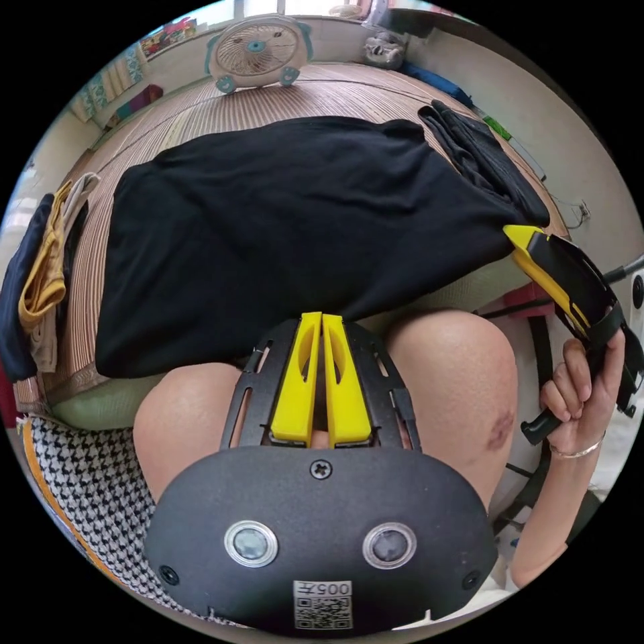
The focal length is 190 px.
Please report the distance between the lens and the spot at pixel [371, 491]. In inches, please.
roughly 1.6 inches

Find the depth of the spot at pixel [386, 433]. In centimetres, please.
roughly 6.2 centimetres

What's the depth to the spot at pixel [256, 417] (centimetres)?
roughly 6.4 centimetres

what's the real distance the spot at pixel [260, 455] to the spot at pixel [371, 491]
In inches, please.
roughly 1.4 inches

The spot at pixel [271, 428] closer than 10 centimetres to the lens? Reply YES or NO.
YES

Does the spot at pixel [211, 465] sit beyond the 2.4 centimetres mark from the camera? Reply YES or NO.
YES

